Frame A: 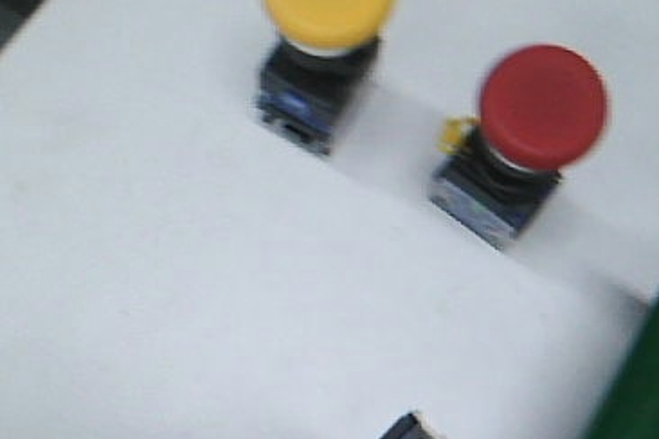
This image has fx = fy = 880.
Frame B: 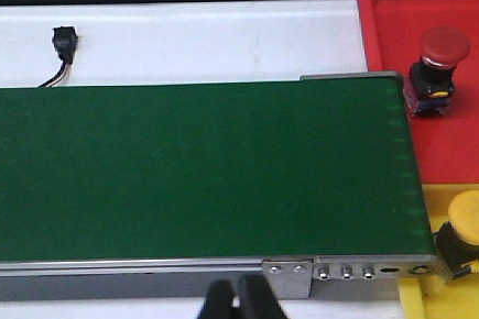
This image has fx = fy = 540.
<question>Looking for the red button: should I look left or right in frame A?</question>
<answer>right</answer>
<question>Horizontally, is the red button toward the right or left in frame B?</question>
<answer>right</answer>
